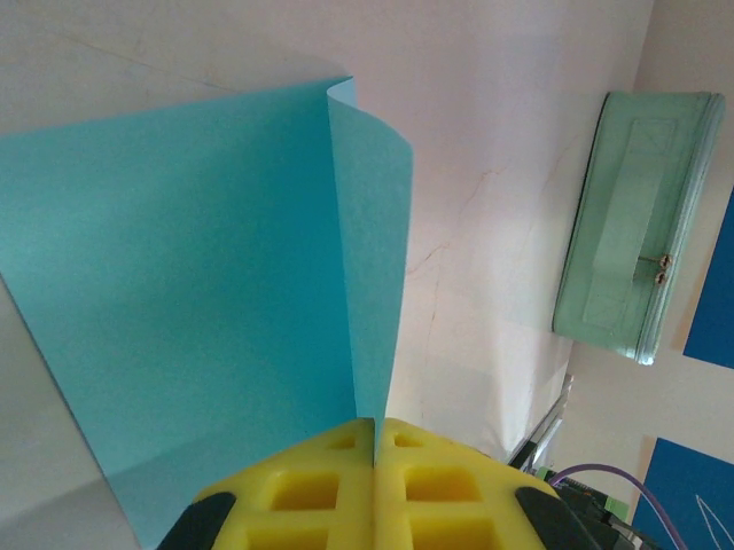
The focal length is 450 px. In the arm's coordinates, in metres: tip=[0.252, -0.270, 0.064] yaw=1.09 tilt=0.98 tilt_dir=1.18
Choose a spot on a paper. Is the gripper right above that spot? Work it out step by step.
Paper: at (171, 288)
Going straight down, the gripper lands at: (222, 369)
Offset right in the picture ≈ -0.010 m
Offset up in the picture ≈ 0.028 m
Picture right, in the arm's axes = (cos(yaw), sin(yaw)) = (cos(1.09), sin(1.09)) = (0.462, 0.887)
Picture up, in the arm's axes = (-sin(yaw), cos(yaw)) = (-0.887, 0.462)
Move = offset right · picture right + offset up · picture up = -0.010 · (0.462, 0.887) + 0.028 · (-0.887, 0.462) = (-0.029, 0.004) m
Goal = tip + move = (0.252, -0.270) + (-0.029, 0.004) = (0.223, -0.266) m
Distance to move = √((-0.029)² + 0.004²) = 0.029 m
Lined up (within 0.02 m)? 0.029 ≥ 0.02, so no
